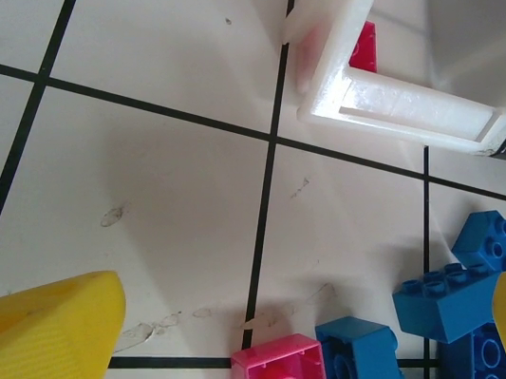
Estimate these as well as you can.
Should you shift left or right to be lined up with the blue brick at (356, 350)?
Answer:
right
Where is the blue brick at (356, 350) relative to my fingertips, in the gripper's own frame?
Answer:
0.8in to the right / 2.4in down / 1.1in forward
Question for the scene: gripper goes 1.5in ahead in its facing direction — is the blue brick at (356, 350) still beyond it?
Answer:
no
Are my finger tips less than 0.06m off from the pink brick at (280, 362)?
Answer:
no
